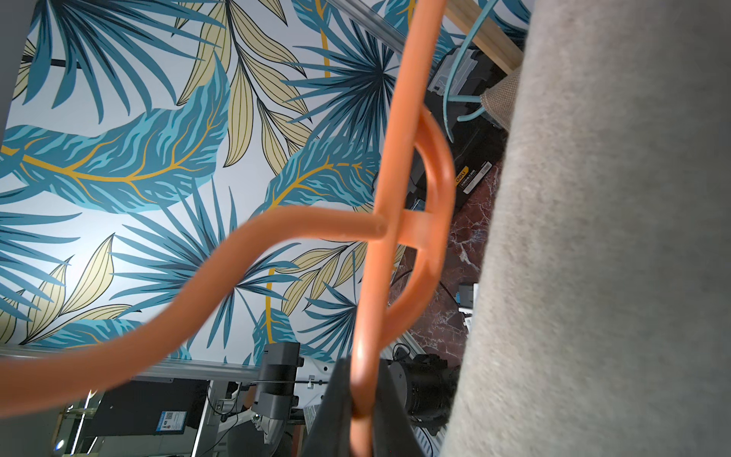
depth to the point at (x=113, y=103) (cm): 54.2
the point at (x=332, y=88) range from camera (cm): 70.7
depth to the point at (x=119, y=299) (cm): 63.2
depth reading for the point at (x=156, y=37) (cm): 54.4
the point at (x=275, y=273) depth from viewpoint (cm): 76.9
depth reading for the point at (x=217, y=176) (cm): 65.0
